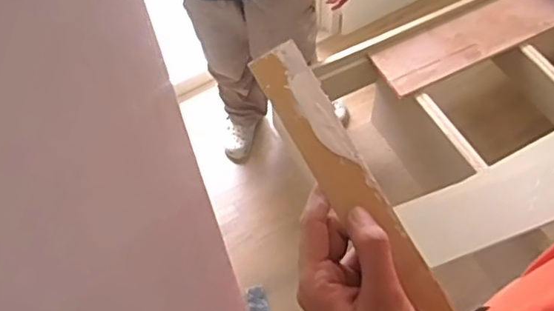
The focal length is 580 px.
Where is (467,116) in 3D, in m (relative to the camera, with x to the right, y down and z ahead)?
(0.714, -0.147, 2.182)

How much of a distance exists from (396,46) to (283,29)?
43.2cm

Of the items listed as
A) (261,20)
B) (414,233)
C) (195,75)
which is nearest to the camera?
(414,233)

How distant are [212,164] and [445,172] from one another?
0.882 meters

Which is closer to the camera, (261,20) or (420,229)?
(420,229)

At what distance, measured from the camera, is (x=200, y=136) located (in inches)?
87.03

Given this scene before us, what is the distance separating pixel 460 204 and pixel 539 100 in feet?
2.179

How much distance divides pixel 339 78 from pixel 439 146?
22.07 inches

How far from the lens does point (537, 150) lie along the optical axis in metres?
1.534

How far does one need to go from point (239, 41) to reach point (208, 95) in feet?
1.497

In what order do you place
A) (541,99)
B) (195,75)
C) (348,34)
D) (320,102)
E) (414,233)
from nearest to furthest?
(320,102) < (414,233) < (541,99) < (195,75) < (348,34)

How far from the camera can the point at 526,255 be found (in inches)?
69.95

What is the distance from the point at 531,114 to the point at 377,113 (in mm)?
574

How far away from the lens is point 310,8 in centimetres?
160.2

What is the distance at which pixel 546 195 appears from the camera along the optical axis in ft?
4.897

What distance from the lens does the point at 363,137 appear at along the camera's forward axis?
7.177 ft

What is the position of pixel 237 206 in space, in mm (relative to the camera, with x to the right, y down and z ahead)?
(-138, 177, 2030)

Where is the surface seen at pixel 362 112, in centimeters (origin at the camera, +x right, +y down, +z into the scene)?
(32.2, -16.5, 218.7)

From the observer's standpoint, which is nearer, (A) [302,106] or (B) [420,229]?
(A) [302,106]

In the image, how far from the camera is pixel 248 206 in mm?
2016

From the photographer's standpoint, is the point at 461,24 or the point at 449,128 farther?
the point at 461,24

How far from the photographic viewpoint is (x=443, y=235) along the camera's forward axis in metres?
1.459

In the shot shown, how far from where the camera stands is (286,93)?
0.360 m
